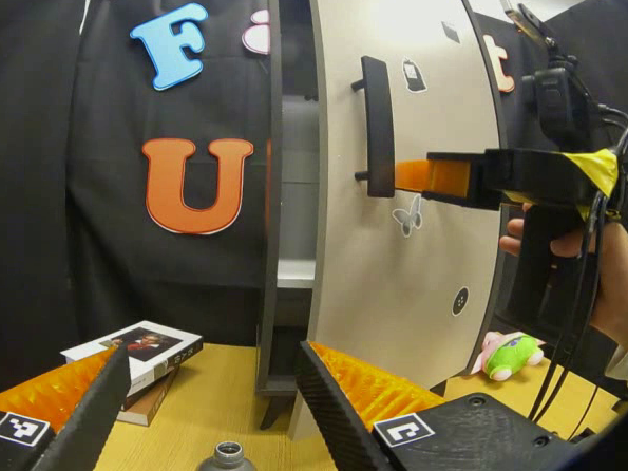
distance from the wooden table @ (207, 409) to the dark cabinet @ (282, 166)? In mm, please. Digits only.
515
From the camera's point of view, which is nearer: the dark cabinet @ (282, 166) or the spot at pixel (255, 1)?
dark cabinet @ (282, 166)
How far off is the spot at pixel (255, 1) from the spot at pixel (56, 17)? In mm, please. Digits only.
641
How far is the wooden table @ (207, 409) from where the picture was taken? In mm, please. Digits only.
545
